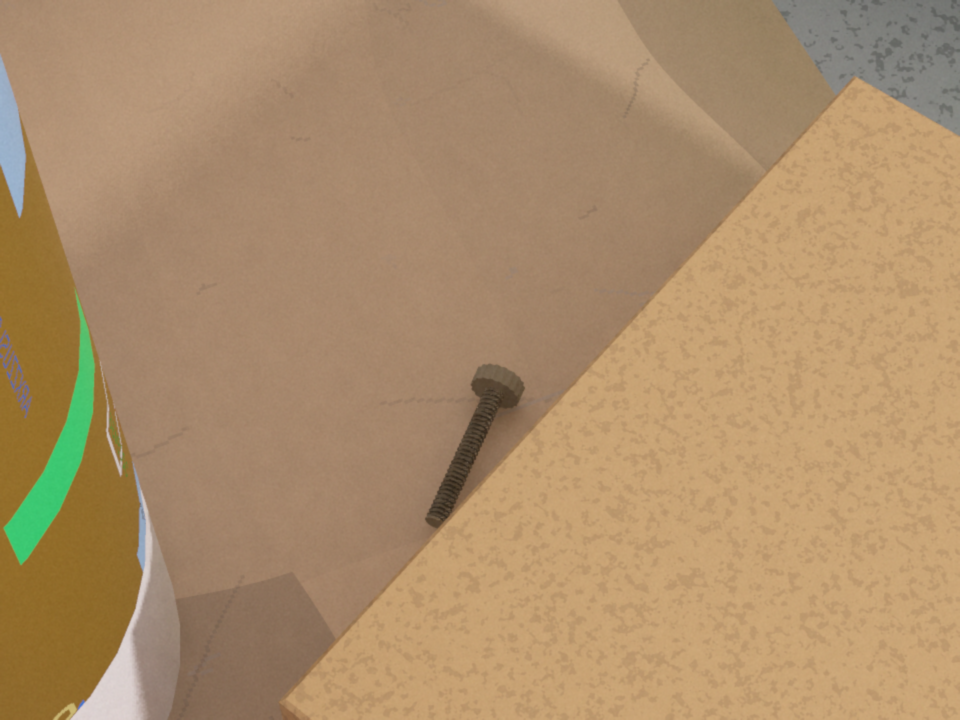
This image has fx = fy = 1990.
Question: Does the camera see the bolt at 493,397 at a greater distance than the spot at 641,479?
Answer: Yep.

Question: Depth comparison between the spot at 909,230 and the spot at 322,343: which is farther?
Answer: The spot at 322,343.

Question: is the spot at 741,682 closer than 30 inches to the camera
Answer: Yep.

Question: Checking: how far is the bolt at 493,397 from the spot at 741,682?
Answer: About 4 inches.

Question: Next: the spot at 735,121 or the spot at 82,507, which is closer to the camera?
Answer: The spot at 82,507.

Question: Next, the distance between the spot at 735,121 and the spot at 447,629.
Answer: About 6 inches.

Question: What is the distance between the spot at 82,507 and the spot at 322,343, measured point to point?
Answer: About 4 inches.

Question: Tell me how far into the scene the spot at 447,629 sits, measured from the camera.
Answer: About 11 inches.

